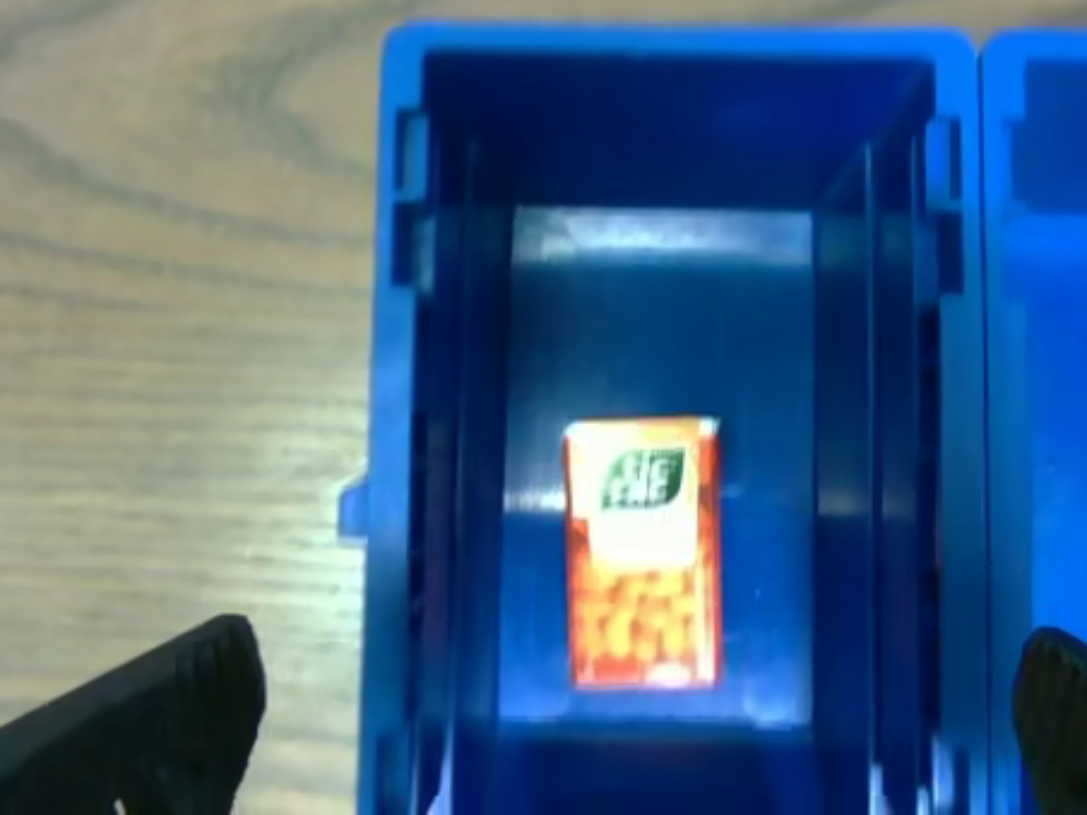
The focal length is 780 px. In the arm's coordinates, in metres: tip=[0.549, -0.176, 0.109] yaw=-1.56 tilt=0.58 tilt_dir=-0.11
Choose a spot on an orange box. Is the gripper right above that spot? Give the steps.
Orange box: pixel (640, 462)
Going straight down, the gripper lands at: (617, 593)
Offset right in the picture ~ 0.004 m
Offset up in the picture ~ 0.027 m
Picture right, in the arm's axes = (cos(yaw), sin(yaw)) = (cos(-1.56), sin(-1.56)) = (0.011, -1.000)
Picture up, in the arm's axes = (-sin(yaw), cos(yaw)) = (1.000, 0.011)
Move = offset right * picture right + offset up * picture up = 0.004 * (0.011, -1.000) + 0.027 * (1.000, 0.011) = (0.027, -0.004) m
Goal = tip + move = (0.549, -0.176) + (0.027, -0.004) = (0.576, -0.180) m
Length of the move = sqrt(0.027**2 + (-0.004)**2) = 0.027 m
Lined up (within 0.02 m)? 0.027 >= 0.02, so no
